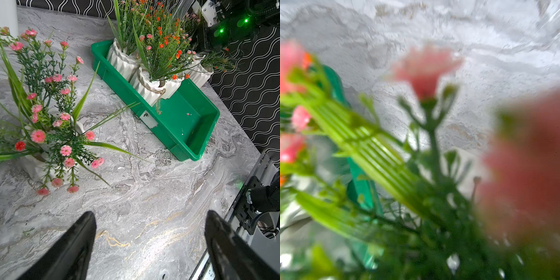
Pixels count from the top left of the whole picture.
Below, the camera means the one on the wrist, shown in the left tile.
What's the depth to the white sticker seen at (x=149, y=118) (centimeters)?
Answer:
Approximately 40.0 cm.
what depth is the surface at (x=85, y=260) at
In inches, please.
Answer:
Approximately 3.5 in.
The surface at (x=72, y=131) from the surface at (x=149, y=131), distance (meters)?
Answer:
Approximately 0.252 m.
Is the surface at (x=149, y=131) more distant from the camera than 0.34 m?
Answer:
Yes.
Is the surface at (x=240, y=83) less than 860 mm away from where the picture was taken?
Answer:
Yes.
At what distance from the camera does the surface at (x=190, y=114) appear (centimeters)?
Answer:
Approximately 54.2 cm.
